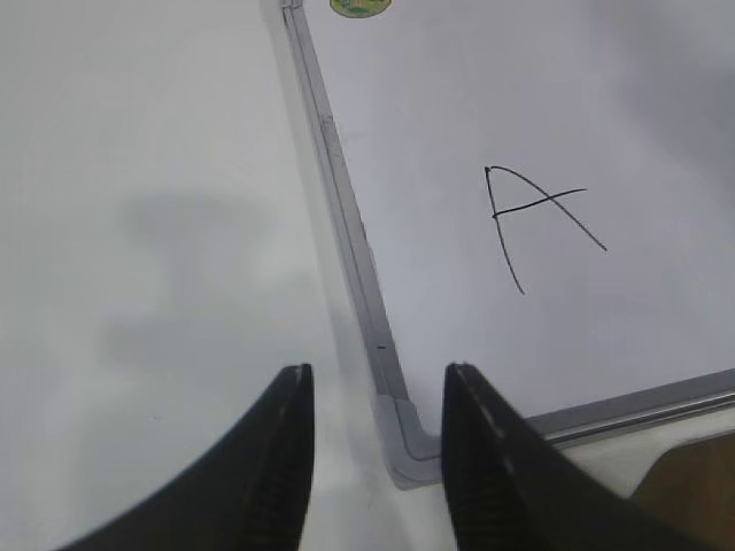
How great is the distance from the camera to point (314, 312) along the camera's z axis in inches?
14.52

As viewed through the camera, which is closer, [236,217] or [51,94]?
[236,217]

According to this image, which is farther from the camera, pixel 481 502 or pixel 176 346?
pixel 176 346

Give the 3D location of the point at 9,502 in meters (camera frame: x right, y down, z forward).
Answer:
(-0.198, 0.136, 0.315)

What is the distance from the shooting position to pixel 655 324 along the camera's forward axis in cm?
35.3

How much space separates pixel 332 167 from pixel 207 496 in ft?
1.228

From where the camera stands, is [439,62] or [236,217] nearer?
[236,217]

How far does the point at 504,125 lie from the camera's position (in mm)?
446

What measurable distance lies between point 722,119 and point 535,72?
14.6 cm

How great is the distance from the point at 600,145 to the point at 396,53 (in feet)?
0.620

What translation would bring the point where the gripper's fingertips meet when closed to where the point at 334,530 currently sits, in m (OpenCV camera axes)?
(-0.020, 0.109, 0.181)

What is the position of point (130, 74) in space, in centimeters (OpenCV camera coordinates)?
(-20.7, -16.0, 49.7)

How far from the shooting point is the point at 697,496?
29.7 cm

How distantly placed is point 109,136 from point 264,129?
0.411ft

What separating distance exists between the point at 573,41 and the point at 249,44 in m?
0.285

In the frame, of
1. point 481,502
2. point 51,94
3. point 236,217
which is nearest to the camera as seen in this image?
point 481,502

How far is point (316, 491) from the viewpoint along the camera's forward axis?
31.1cm

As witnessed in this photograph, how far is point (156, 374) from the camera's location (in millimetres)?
351

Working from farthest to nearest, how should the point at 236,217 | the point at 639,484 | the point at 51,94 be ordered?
the point at 51,94 → the point at 236,217 → the point at 639,484

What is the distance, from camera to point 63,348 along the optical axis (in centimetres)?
36.3

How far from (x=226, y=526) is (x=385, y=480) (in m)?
0.265

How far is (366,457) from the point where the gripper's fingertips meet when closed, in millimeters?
214

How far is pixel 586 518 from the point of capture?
0.220 feet

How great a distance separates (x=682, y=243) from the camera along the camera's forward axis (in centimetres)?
38.3

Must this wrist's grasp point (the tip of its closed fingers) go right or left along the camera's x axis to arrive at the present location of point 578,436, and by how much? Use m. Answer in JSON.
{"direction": "right", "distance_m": 0.115}

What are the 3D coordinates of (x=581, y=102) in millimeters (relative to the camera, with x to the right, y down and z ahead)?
(171, -123, 455)

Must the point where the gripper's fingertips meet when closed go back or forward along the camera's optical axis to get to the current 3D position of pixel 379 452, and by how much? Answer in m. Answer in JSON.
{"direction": "forward", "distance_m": 0.200}
